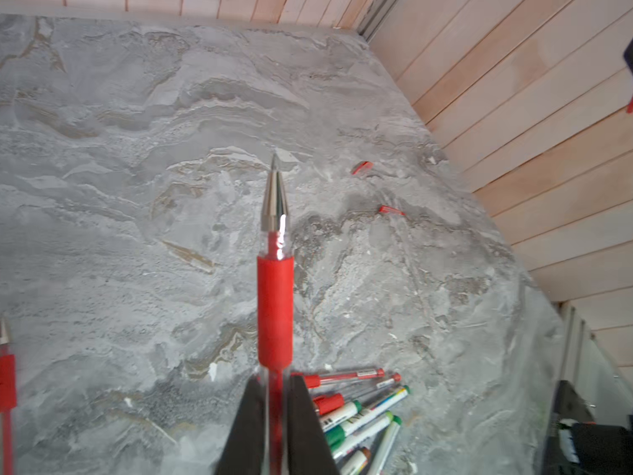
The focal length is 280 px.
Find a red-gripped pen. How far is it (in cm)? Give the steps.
Location: (281, 278)
Edges: (258, 314), (292, 314)
Size in the image = 292 - 258 = 34 px
Physical size ≈ 1.0 cm
Distance from the camera = focal length × physical size / size in the image = 280 × 1.0 / 34 = 8.2 cm
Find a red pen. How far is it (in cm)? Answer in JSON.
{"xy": [4, 386], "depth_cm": 16.7}
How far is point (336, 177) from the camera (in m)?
0.393
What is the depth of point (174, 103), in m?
0.315
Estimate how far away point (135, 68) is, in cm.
31.1
